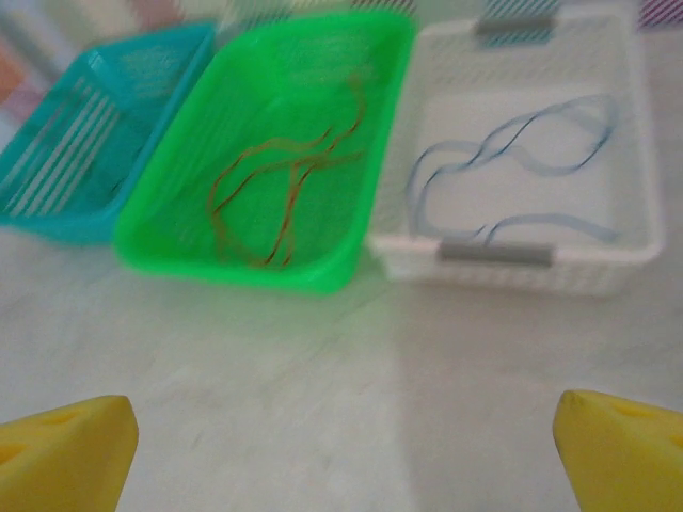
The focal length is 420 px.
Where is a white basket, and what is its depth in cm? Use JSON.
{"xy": [465, 88], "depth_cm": 50.7}
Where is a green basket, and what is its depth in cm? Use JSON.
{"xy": [295, 79], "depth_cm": 58.5}
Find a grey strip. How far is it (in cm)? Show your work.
Position in the image: (529, 255)
Opposite edges: (439, 249), (553, 256)
Size in the image = sqrt((553 - 439)^2 + (256 - 249)^2) = 114 px
Real size ≈ 7.8 cm
Distance from the camera = focal length * real size / size in the image = 420 * 7.8 / 114 = 28.7 cm
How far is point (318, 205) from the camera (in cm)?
48.4
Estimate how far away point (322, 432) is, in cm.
35.3
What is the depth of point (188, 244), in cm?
48.6
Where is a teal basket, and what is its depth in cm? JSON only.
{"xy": [72, 165], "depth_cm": 62.6}
